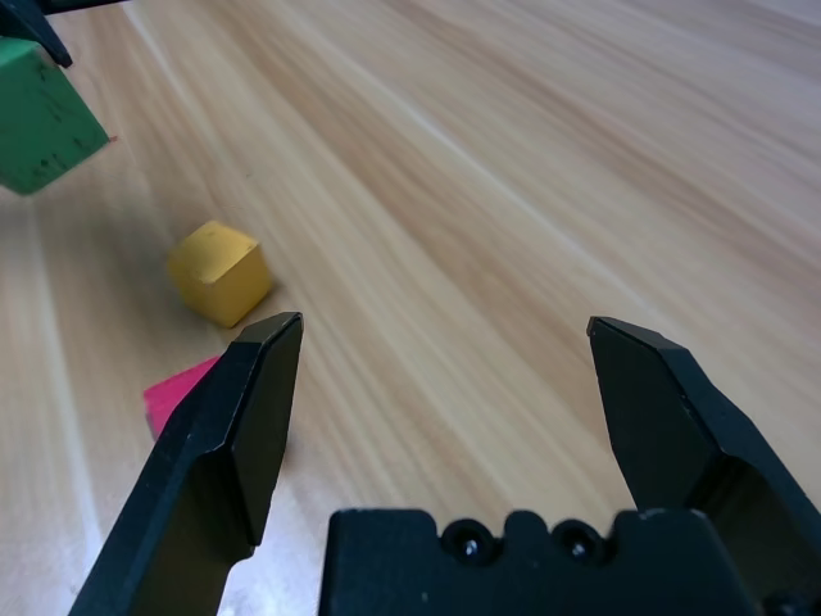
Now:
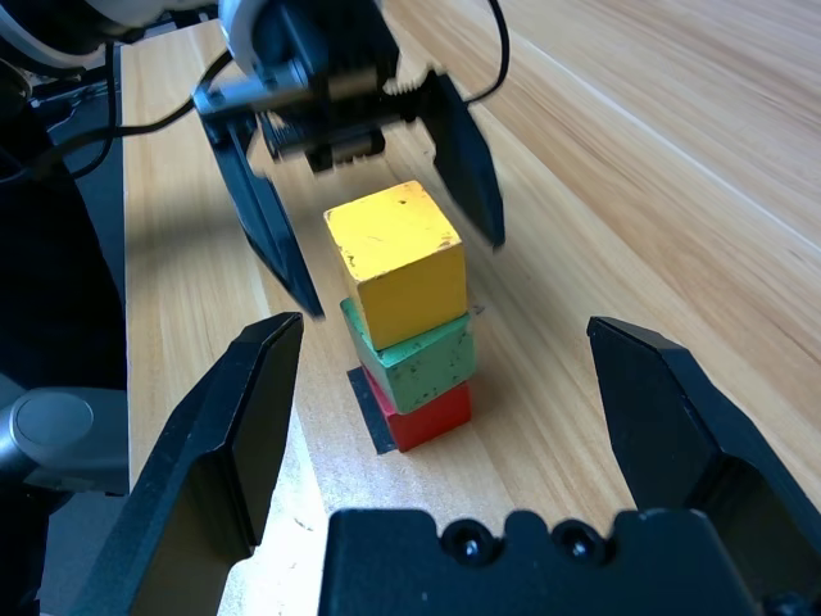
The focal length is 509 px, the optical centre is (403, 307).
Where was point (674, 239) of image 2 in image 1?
[481, 260]
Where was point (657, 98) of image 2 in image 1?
[473, 126]
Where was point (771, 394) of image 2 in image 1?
[556, 404]
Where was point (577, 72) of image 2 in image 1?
[403, 100]
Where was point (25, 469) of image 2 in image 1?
out of view
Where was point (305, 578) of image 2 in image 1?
out of view
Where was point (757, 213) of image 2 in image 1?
[551, 234]
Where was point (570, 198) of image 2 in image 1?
[389, 223]
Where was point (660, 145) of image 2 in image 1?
[473, 171]
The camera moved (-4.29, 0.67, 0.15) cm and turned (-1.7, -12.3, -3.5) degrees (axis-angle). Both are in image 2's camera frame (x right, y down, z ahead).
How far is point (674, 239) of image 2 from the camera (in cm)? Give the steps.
Same point in image 1: (481, 260)
Lens distortion: small
Without the rotation = (481, 260) rotated by (1.7, 12.3, 3.5) degrees = (602, 250)
Parallax in x = 602 − 674 = -72 px
Pixels from centre = 602 − 403 = 199 px
Depth = (focal length × move right − pixels from centre × move ahead) / parallax = (509 × (-4.29) − 199 × 0.15) / (-72) = (-2183.61 − 29.85) / (-72) = -2213.46 / (-72) = 30.7 cm
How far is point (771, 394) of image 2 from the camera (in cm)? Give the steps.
Same point in image 1: (556, 404)
Lens distortion: small
Without the rotation = (556, 404) rotated by (1.7, 12.3, 3.5) degrees = (677, 410)
Parallax in x = 677 − 771 = -94 px
Pixels from centre = 677 − 403 = 274 px
Depth = (focal length × move right − pixels from centre × move ahead) / parallax = (509 × (-4.29) − 274 × 0.15) / (-94) = (-2183.61 − 41.1) / (-94) = -2224.71 / (-94) = 23.7 cm
